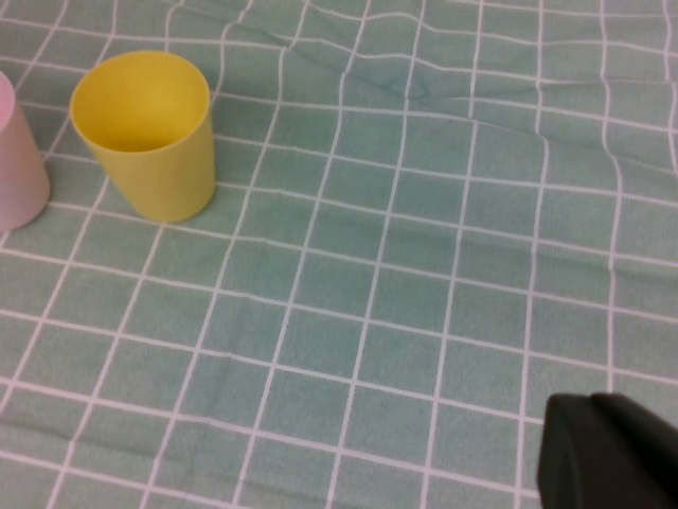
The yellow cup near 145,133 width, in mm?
~74 millimetres.
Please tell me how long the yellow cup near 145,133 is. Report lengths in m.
~0.104 metres.
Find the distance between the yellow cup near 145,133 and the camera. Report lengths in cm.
~41.9 centimetres.
